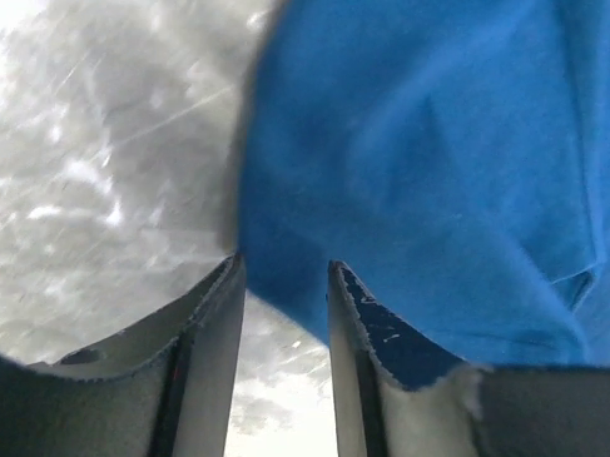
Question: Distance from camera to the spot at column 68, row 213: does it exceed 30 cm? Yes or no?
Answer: no

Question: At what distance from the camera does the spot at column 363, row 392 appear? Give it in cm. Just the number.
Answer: 6.9

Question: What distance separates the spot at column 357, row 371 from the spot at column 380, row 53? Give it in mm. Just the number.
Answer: 104

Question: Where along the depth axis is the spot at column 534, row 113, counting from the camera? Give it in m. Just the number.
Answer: 0.181

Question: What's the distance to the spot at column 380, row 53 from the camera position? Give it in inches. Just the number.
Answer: 5.8

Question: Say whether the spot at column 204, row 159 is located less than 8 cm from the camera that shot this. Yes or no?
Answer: no

